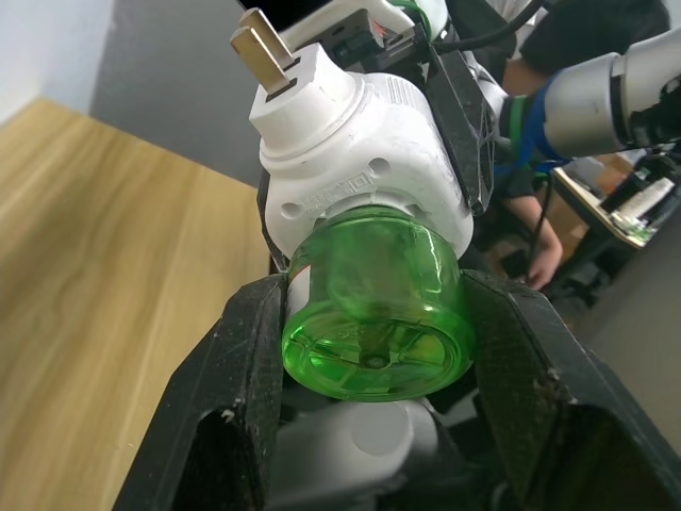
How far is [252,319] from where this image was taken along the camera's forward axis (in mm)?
74

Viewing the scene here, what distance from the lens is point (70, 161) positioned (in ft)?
1.440

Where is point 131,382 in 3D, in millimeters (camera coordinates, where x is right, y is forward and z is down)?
(-155, 307, 95)

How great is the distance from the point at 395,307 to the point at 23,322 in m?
0.327

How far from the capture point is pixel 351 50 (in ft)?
0.489

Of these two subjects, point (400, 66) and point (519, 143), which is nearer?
point (400, 66)

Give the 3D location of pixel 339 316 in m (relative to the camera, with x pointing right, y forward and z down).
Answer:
(0.000, 0.082, 0.012)

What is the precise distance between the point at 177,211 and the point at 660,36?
0.442 metres

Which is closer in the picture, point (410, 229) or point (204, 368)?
point (204, 368)

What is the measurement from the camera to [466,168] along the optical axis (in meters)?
0.108

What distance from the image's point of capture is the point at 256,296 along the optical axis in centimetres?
8.3

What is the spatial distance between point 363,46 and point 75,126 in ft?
1.550

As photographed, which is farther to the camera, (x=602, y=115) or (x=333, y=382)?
(x=602, y=115)

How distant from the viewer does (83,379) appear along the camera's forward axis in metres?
0.293

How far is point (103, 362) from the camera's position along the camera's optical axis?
0.308 meters

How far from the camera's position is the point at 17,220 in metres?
0.354

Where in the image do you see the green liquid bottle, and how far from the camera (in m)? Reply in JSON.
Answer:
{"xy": [374, 315], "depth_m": 0.080}

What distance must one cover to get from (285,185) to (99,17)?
592mm
